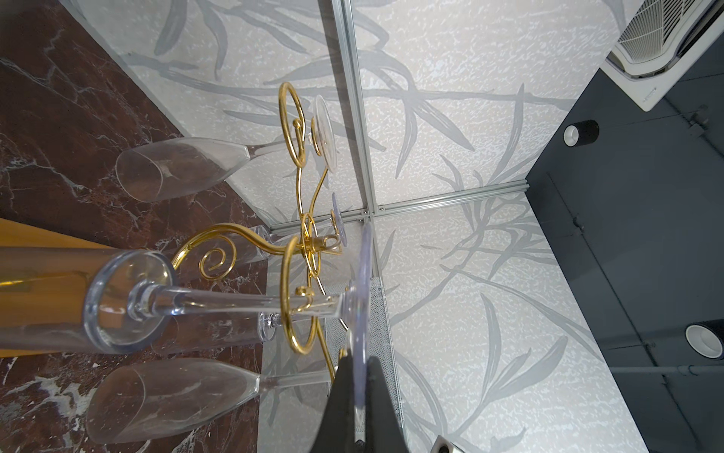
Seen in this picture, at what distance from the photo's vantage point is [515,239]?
0.861 meters

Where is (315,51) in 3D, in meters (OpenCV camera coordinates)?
(-0.087, -0.310, 0.485)

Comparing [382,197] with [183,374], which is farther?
[382,197]

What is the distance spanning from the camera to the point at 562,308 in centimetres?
75.4

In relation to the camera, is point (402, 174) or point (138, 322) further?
point (402, 174)

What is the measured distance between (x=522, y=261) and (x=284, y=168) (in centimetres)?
79.9

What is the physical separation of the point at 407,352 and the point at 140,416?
0.675 m

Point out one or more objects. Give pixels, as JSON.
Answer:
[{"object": "wine glass", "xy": [235, 306]}]

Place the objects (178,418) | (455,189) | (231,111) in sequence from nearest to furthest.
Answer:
(178,418) → (231,111) → (455,189)

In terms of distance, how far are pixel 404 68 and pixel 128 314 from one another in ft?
1.905

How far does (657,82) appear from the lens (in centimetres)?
147.3

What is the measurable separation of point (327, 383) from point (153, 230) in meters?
0.590

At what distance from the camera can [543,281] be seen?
79.4 centimetres

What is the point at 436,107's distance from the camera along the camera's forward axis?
0.626 m

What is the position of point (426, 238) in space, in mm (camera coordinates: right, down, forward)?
(235, 44, 906)

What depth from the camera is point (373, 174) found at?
812 mm

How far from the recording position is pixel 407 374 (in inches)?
28.91

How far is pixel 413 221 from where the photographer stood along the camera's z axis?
0.941 meters
